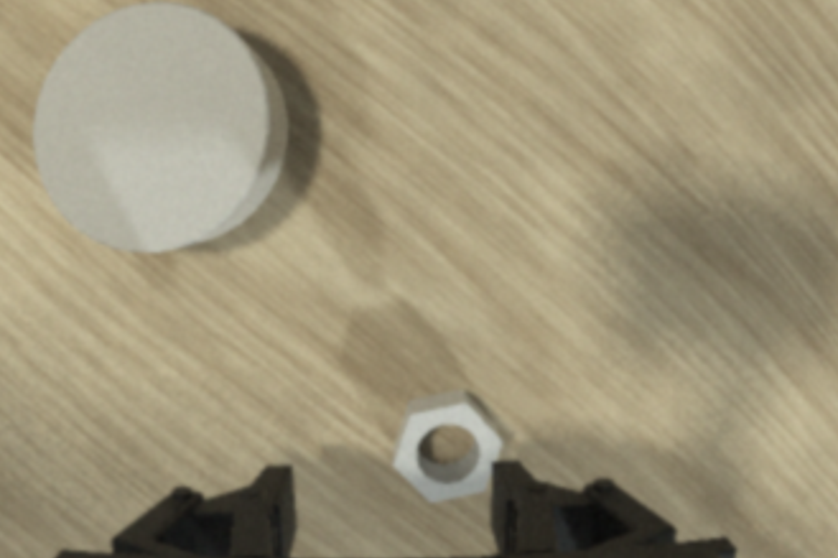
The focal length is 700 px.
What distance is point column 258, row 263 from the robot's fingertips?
Estimated at 7.1 cm.
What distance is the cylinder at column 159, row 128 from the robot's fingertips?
Estimated at 10.4 cm.
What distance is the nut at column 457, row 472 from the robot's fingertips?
Estimated at 2.9 cm.
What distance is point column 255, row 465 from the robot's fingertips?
Estimated at 5.0 cm.
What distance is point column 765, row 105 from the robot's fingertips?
Estimated at 15.1 cm.
